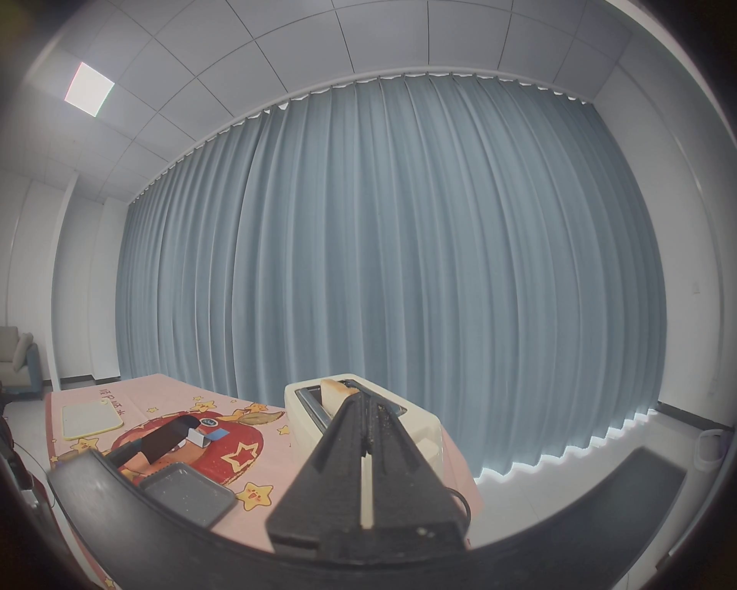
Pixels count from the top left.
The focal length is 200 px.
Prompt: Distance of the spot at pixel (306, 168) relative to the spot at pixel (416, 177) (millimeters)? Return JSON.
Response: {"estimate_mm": 689}

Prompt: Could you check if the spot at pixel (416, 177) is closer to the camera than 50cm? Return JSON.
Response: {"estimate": false}

